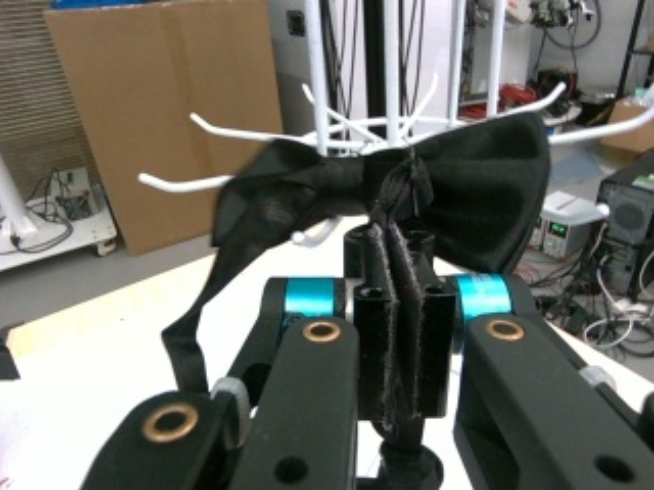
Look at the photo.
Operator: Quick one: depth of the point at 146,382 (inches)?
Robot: The camera is 14.5 inches from the point at 146,382.
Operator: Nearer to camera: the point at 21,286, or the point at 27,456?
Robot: That would be the point at 27,456.
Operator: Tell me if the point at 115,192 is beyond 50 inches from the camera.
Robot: Yes
